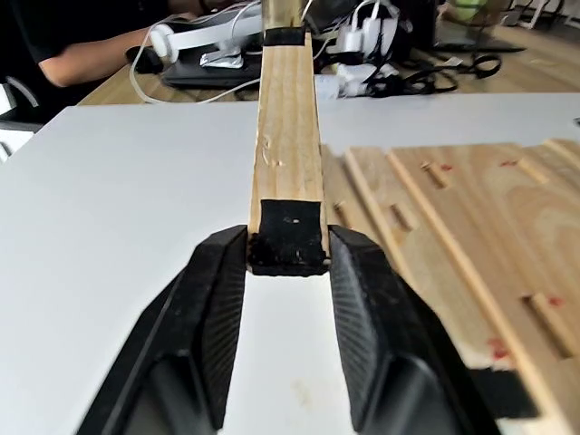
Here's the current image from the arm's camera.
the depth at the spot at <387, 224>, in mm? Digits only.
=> 215
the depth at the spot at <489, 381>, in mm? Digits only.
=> 138
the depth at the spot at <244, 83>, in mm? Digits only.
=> 491
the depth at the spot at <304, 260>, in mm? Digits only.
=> 98
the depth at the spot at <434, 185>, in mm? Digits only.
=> 241
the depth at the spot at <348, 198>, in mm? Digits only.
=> 238
